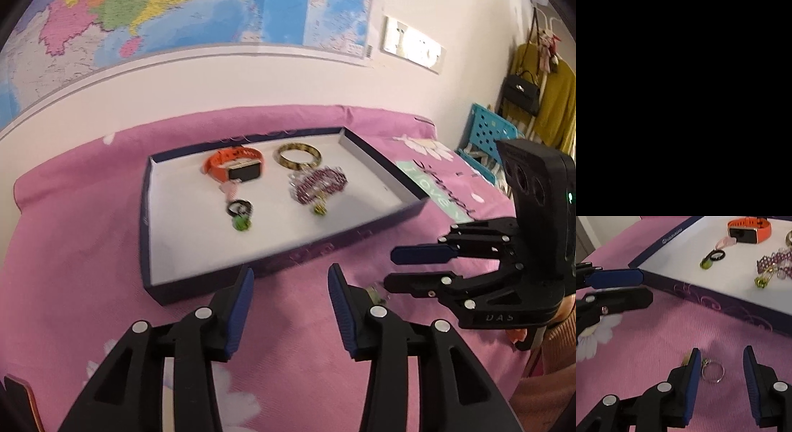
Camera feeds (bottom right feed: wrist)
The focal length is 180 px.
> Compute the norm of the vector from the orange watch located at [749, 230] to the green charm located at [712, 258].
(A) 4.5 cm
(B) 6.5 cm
B
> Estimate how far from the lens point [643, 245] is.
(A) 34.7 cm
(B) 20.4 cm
A
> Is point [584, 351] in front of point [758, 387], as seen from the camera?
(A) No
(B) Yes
A
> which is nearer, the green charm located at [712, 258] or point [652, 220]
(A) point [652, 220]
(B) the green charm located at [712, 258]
B
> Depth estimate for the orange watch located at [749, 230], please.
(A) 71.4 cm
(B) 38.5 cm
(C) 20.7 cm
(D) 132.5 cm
C
